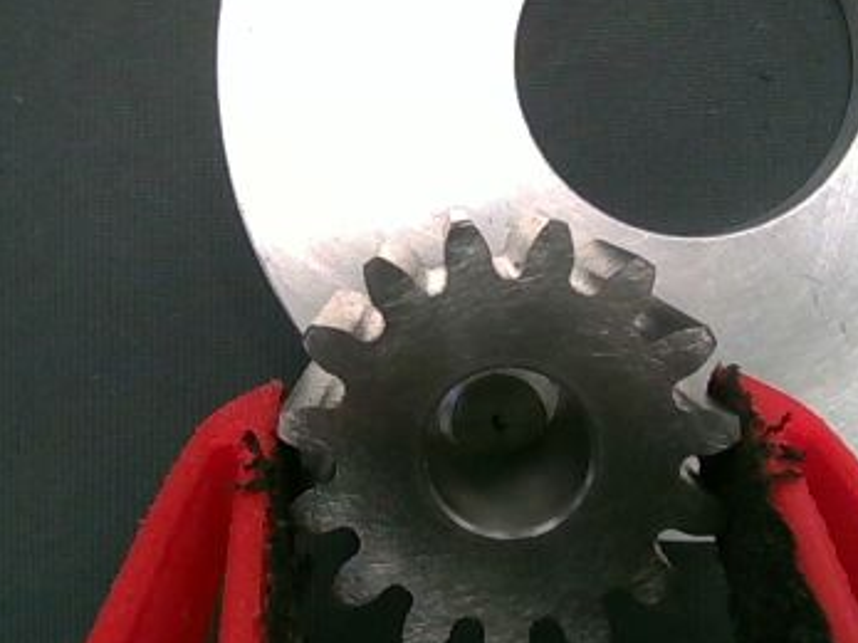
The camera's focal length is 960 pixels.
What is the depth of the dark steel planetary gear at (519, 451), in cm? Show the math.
Actual size ≈ 3.9 cm
Edge pixels: (334, 299), (667, 572)
Size in pixels = √((667 − 334)² + (572 − 299)²) = 431 px
Depth = focal length × actual size / size in pixels = 960 × 3.9 / 431 = 8.7 cm
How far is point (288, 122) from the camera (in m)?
0.133
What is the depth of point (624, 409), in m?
0.084
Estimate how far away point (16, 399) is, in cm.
14.1
